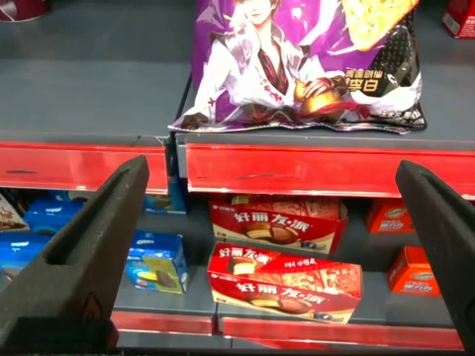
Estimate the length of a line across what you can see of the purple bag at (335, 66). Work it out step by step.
Real size ≈ 15.5 cm
Edge pixels: (193, 66), (419, 66)
Apparent size = 419 - 193 = 226 px
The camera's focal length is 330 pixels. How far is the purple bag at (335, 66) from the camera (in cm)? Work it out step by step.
Distance = focal length * real size / apparent size = 330 * 15.5 / 226 = 22.6 cm
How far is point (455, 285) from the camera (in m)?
0.085
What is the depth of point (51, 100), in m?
0.283
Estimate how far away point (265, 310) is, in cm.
52.4
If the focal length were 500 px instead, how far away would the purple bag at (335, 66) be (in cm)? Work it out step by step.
Distance = focal length * real size / apparent size = 500 * 15.5 / 226 = 34.3 cm
